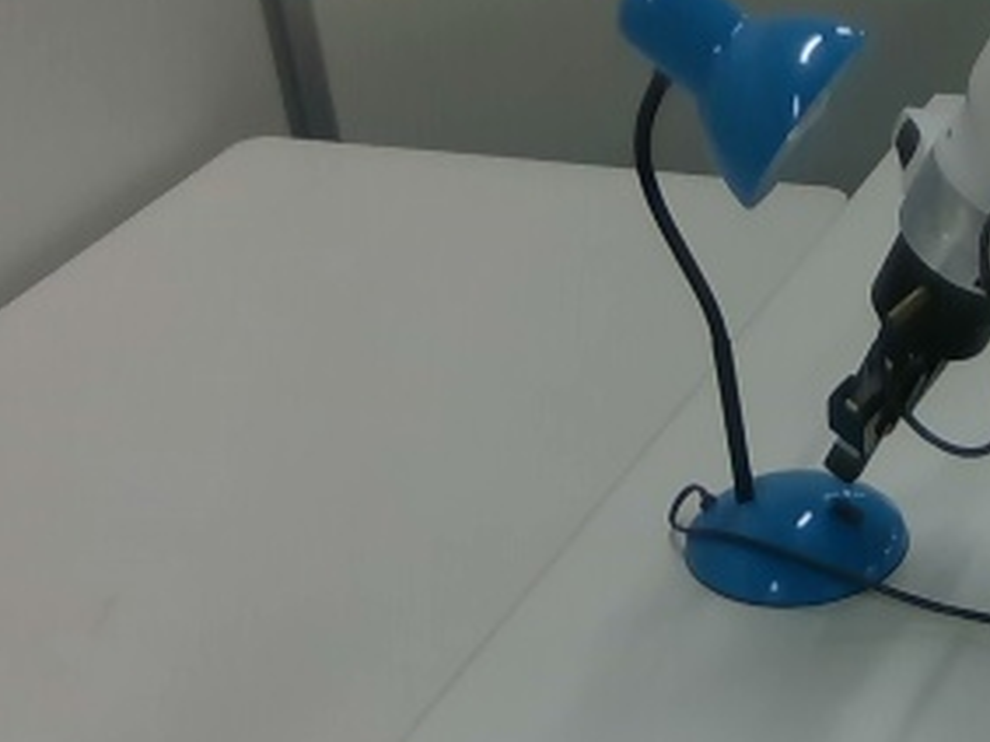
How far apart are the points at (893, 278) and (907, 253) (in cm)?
1.7
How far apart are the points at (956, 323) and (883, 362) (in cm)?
5.2
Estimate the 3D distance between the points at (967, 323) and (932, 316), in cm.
2.0
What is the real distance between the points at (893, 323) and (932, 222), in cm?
7.2
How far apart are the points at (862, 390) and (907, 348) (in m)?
0.035
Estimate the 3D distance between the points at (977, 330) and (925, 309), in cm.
3.3
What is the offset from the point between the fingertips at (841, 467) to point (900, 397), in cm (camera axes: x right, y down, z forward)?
3.3, -3.3, -7.2
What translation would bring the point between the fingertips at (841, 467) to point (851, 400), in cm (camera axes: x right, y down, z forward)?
0.4, -2.7, -10.5
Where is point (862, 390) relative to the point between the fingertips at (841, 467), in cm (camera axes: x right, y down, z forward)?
1.0, -3.3, -10.3
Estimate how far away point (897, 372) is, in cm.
120.0
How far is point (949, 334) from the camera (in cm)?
117.9
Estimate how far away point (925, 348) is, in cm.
118.8
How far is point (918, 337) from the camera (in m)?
1.184
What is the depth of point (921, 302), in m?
1.169
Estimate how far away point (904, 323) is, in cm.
118.2
